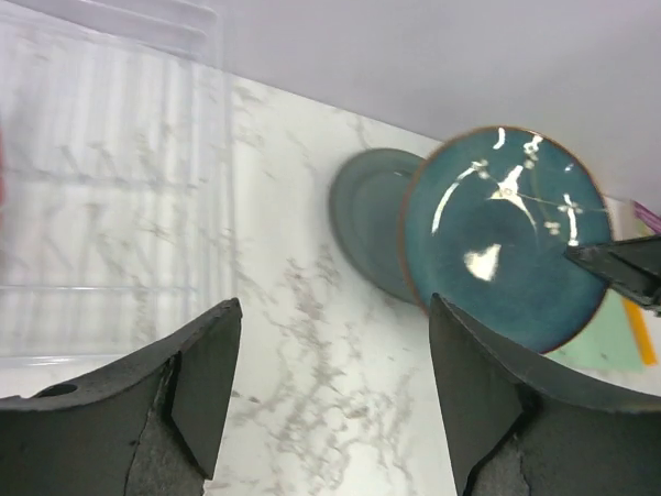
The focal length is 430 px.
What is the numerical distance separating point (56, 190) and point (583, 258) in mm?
501

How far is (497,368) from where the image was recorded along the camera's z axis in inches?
3.31

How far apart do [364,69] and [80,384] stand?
1.773ft

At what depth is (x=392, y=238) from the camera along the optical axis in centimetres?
52.7

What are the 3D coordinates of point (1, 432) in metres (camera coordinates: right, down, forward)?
(-0.035, 0.020, 0.046)

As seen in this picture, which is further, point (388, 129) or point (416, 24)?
point (388, 129)

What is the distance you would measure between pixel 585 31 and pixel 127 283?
22.34 inches

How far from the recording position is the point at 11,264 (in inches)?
14.48

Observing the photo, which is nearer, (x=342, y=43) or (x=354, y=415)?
(x=354, y=415)

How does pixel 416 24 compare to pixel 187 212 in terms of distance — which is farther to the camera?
pixel 416 24

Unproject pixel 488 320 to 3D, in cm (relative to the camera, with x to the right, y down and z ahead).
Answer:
(14.2, 6.5, 38.2)

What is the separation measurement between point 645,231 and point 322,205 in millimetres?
596

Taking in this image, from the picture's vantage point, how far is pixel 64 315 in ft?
1.202

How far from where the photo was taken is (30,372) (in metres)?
0.340

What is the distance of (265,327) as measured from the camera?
16.89 inches

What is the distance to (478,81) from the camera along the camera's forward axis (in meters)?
0.561

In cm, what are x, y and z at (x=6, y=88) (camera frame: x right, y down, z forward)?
(-32.3, -15.9, 43.4)

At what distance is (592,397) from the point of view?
63mm

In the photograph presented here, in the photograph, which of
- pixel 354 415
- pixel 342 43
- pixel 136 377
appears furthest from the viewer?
pixel 342 43

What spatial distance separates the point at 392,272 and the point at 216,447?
1.300ft

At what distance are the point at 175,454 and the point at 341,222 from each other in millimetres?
420

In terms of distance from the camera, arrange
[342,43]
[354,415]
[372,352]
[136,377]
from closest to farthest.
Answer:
[136,377], [354,415], [372,352], [342,43]

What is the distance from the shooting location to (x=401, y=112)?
61.4 cm
